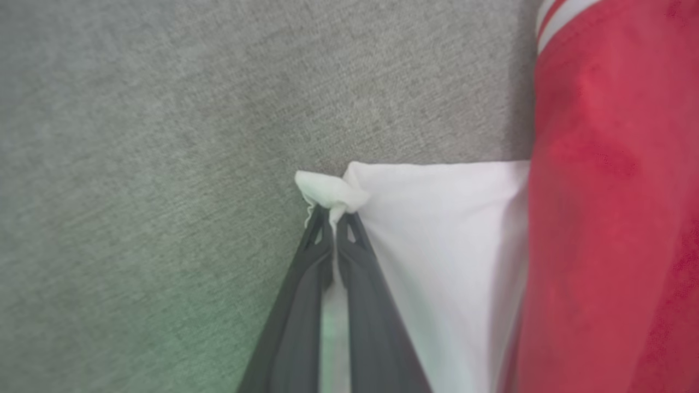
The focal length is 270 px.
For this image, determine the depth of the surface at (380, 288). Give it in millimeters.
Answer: Roughly 69 millimeters from the viewpoint.
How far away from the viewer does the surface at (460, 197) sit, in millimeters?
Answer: About 99 millimeters.
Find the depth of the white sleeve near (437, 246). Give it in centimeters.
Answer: Somewhere near 9.9 centimeters.
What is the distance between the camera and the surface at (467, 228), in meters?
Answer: Maybe 0.100 meters.
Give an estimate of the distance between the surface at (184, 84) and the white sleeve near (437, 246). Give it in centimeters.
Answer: It comes to 10.1 centimeters.
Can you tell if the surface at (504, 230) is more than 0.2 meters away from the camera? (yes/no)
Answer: no
